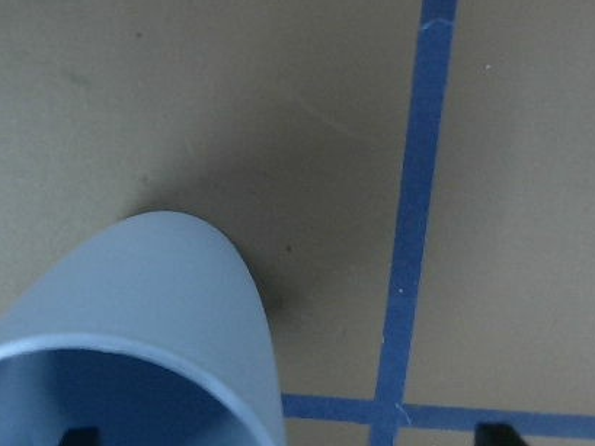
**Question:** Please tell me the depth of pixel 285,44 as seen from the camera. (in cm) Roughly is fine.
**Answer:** 20 cm

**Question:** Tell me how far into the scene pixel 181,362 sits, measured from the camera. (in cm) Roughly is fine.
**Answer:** 12 cm

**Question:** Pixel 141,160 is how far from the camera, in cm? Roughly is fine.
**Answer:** 21 cm

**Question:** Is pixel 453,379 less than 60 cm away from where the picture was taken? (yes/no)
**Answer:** yes

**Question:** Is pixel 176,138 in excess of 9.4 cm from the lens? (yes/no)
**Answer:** yes

